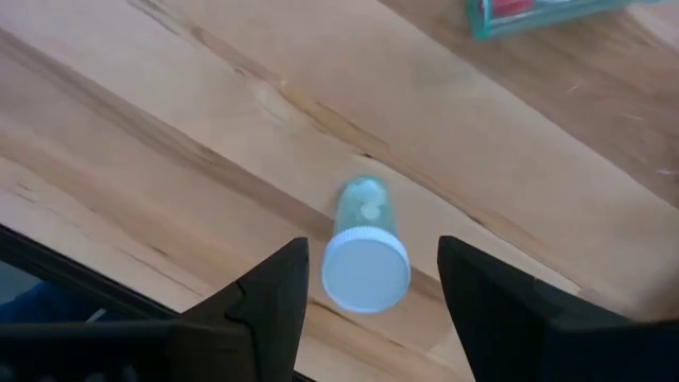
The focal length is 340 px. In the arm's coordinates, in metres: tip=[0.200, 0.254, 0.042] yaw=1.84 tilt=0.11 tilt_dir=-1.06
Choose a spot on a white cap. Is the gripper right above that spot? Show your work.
White cap: pixel (366, 264)
Spot straight below the gripper: (379, 249)
Offset right in the image ≈ -0.004 m
Offset up in the image ≈ 0.001 m
Image right, in the arm's axes = (cos(yaw), sin(yaw)) = (cos(1.84), sin(1.84)) = (-0.266, 0.964)
Image up, in the arm's axes = (-sin(yaw), cos(yaw)) = (-0.964, -0.266)
Move = offset right × image right + offset up × image up = -0.004 × (-0.266, 0.964) + 0.001 × (-0.964, -0.266) = (0.000, -0.004) m
New position = tip + move = (0.200, 0.254) + (0.000, -0.004) = (0.200, 0.250) m
Distance to move = √(0.000² + (-0.004)²) = 0.004 m
Lined up (within 0.02 m)? 0.004 < 0.02, so yes
